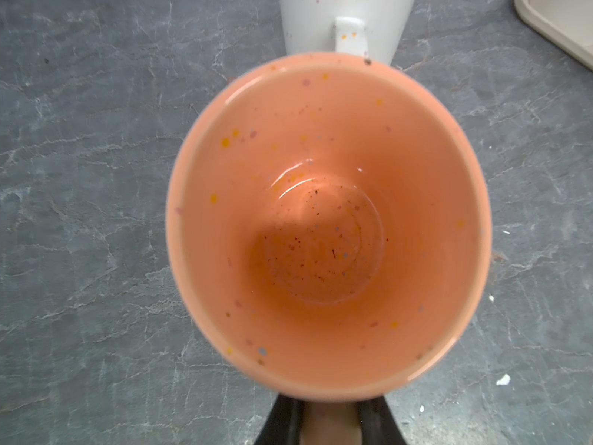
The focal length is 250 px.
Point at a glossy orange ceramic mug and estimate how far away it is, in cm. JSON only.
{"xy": [330, 220], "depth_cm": 13.2}
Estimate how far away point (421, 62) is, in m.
0.24
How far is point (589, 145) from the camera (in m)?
0.23
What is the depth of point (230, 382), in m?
0.17
